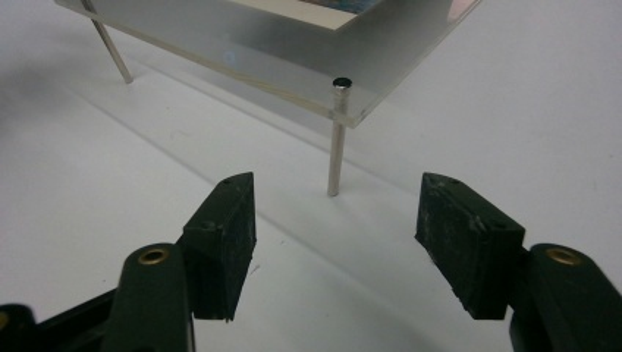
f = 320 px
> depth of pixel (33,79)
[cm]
29.2 cm
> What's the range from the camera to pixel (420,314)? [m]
0.137 m
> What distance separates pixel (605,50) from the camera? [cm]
20.5 cm
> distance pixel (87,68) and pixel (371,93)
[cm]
29.1 cm
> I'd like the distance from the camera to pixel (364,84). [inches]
5.1 in
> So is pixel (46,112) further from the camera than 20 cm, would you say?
Yes
